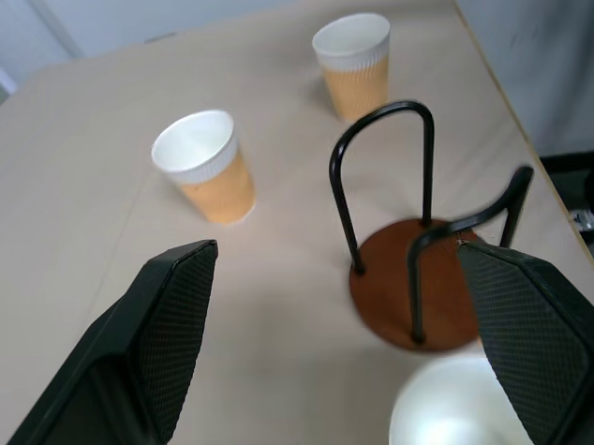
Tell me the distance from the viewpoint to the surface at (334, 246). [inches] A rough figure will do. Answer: Roughly 12 inches.
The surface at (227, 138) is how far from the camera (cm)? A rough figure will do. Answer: The camera is 32 centimeters from the surface at (227, 138).
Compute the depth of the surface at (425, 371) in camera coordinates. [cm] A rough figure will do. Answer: The depth is 16 centimeters.
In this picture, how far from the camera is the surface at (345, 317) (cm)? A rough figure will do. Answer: About 27 centimeters.
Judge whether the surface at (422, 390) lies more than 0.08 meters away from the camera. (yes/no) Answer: yes
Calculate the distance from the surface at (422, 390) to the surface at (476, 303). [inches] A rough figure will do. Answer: Straight line: 4 inches.
